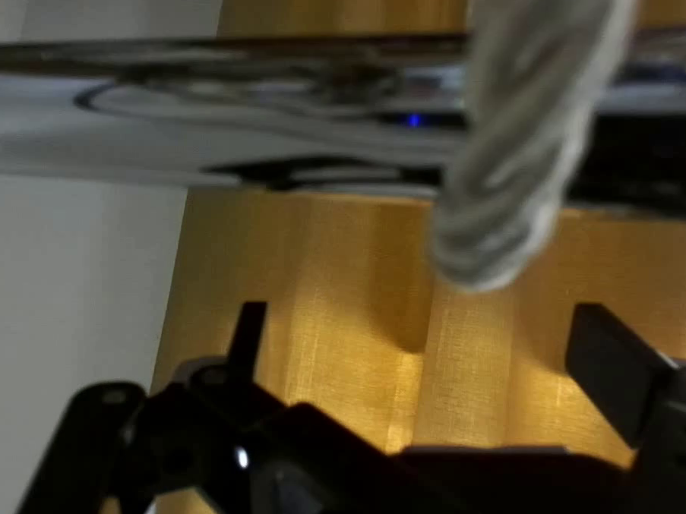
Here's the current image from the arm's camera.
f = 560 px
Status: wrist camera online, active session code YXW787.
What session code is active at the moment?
The active session code is YXW787.
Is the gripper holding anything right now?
No, it looks empty
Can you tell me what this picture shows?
A pale twisted rope hangs in front of a shiny metal bar, with black gripper fingers below and a warm-toned wooden surface behind.
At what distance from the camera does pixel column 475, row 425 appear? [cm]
76.3 cm
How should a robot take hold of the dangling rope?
Pinch it gently near its end
